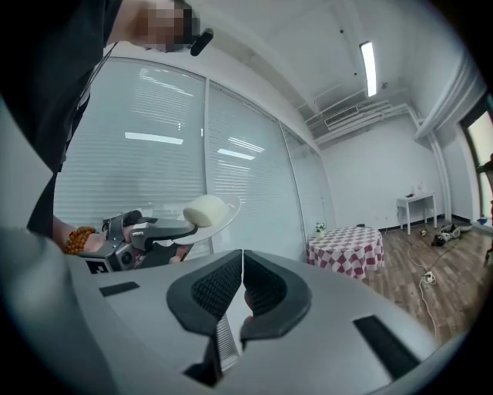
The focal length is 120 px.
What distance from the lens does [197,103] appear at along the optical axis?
0.71 meters

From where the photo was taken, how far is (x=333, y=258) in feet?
2.60

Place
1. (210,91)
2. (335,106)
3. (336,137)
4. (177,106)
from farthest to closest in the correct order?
(336,137), (335,106), (210,91), (177,106)

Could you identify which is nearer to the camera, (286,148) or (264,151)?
(264,151)

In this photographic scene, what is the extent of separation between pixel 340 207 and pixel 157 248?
3.69 meters

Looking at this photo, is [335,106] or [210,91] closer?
[210,91]

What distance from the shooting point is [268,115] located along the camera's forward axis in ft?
4.55

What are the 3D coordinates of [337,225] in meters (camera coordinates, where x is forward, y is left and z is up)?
(2.659, -2.520, -0.838)

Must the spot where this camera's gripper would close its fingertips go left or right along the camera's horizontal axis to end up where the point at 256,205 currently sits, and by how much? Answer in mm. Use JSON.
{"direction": "right", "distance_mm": 83}

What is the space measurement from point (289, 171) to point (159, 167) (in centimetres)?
128.4

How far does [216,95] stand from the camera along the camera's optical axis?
873mm

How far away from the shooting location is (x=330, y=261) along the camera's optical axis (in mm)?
818

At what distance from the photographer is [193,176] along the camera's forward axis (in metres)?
0.62

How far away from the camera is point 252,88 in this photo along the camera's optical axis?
1.31m

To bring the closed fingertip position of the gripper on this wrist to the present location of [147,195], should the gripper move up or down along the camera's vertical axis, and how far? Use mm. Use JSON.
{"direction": "up", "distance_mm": 51}

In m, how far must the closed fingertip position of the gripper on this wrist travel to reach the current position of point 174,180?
0.59

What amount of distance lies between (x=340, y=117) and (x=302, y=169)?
2.06m

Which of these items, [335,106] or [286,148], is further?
[335,106]

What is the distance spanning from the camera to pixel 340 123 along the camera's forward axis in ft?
7.11

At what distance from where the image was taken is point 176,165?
56.6 centimetres

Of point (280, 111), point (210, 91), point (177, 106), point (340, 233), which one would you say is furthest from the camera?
point (280, 111)

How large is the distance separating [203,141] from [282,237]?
1006mm

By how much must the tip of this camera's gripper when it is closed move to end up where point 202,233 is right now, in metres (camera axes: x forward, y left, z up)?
(0.078, 0.066, -0.011)

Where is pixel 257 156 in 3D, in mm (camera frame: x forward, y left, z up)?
(1020, -105, 353)

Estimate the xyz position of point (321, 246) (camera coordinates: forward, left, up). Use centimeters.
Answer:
(98.4, -75.2, -51.1)

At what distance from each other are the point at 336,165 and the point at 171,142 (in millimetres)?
3753

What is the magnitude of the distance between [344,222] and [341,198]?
0.64m
